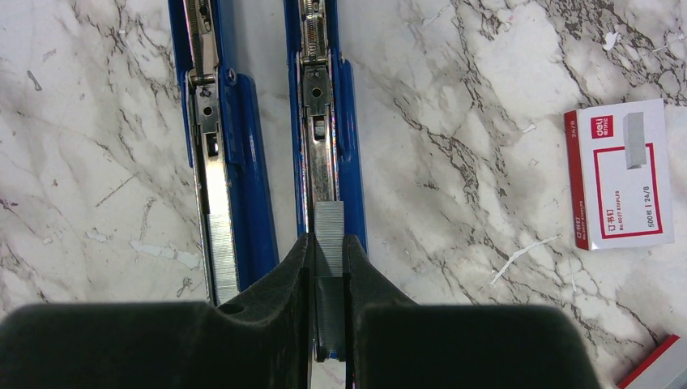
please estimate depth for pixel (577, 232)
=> 17.4 cm
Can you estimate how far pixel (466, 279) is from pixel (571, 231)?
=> 5.8 cm
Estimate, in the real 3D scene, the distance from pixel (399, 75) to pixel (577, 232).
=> 11.9 cm
